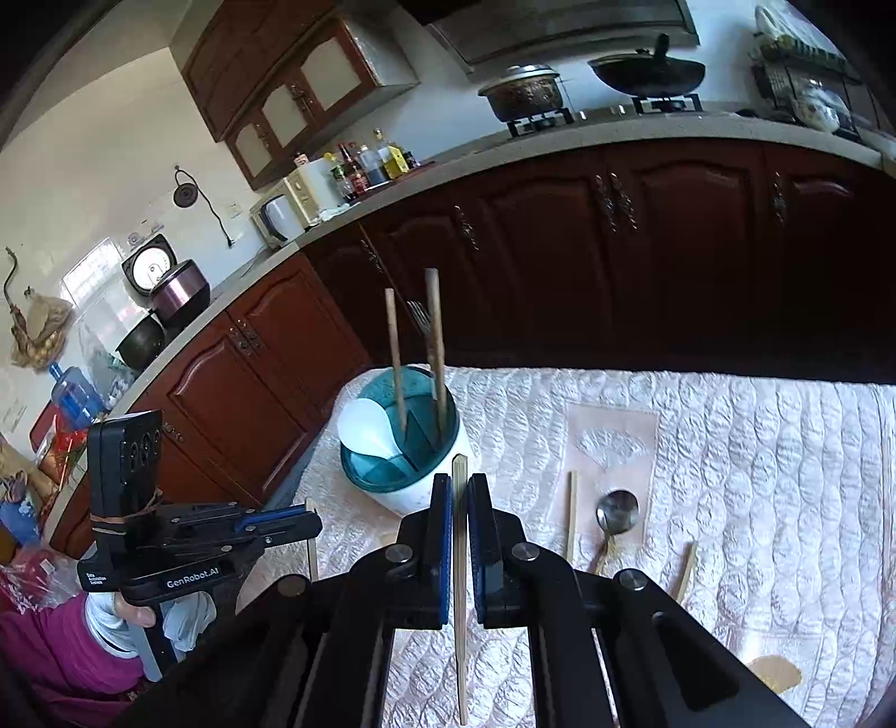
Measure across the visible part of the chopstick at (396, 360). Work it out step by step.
True size ≈ 14.6 cm
Edges: (388, 288), (404, 433)
Size in the image = √((404 − 388)² + (433 − 288)²) = 146 px
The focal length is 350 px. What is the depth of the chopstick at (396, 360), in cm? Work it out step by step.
Distance from the camera = focal length × true size / size in the image = 350 × 14.6 / 146 = 35.0 cm
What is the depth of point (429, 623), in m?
0.07
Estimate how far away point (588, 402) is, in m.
0.34
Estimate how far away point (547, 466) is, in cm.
35.1
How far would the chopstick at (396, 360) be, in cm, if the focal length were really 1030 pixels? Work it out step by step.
Distance from the camera = focal length × true size / size in the image = 1030 × 14.6 / 146 = 103.0 cm
